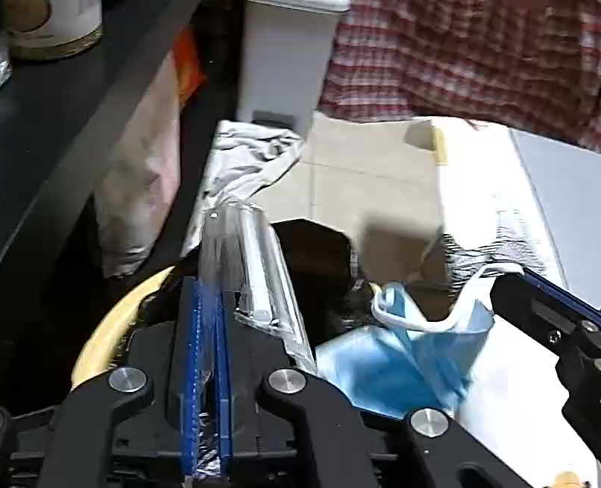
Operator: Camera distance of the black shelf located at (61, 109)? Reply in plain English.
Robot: About 19.6 cm from the camera.
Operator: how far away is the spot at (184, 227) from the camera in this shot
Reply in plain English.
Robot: The depth is 65.4 cm.
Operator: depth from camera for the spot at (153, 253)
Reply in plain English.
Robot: I'd estimate 59.6 cm.
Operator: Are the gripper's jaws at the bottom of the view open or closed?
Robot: The blue-lined jaws look nearly closed, with clear plastic between them.
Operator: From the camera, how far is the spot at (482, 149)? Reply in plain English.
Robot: Approximately 51.7 cm.
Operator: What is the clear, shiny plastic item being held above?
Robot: It is held above a yellow-rimmed bin with a black liner.
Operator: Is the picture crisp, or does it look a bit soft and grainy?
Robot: It looks a bit soft and grainy.
